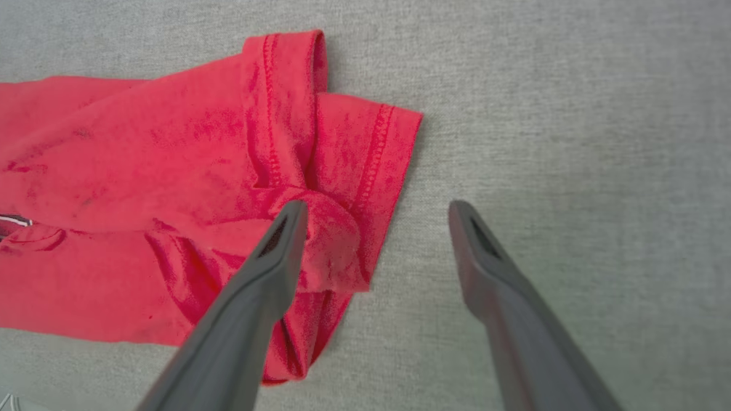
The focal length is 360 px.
Operator: Judge whether pixel (469, 254) lies more than 100 mm away from the camera. Return a boolean.
Robot: False
Operator: Find the distance between pixel (9, 89) and the camera.
Robot: 213 mm.
Operator: am i right that pixel (393, 23) is further from camera than pixel (7, 194)
Return a boolean.
Robot: False
Operator: How far does the camera sit from the crumpled red hem near (337, 253)?
Robot: 142 mm.
Operator: Would you say pixel (631, 359) lies more than 300 mm from where the camera is? Return a boolean.
Robot: False
